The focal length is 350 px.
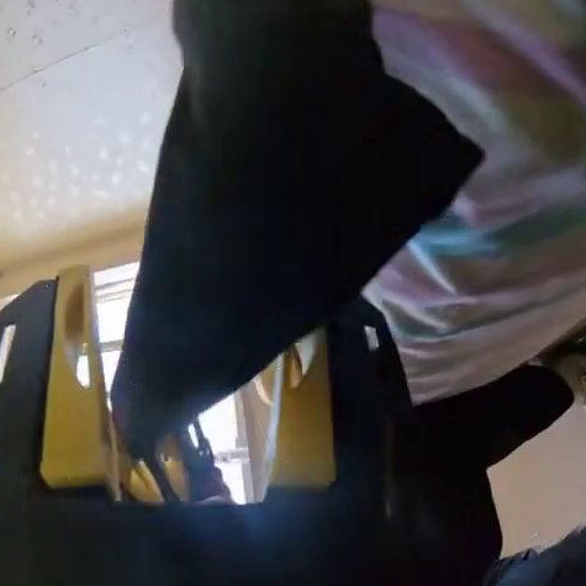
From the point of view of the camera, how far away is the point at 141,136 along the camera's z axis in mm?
2121

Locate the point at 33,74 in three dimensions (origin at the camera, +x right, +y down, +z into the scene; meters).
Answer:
(-1.460, -1.351, 1.409)

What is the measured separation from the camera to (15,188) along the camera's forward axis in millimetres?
2014

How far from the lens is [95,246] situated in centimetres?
278.2

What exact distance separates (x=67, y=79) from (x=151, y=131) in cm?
69.5

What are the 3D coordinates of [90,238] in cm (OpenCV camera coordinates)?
(-185.1, -50.7, 279.4)

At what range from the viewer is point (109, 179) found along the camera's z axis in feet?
7.658

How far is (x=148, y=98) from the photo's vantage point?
1.893m

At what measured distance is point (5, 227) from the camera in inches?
90.12

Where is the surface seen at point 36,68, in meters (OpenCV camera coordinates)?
(-1.428, -1.376, 1.389)

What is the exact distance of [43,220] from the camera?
7.863ft

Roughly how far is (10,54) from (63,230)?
1676 millimetres

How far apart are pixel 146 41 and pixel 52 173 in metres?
1.261

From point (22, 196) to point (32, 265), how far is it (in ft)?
2.942

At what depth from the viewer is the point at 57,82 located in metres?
1.525

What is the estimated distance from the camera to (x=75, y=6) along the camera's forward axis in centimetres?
121.0
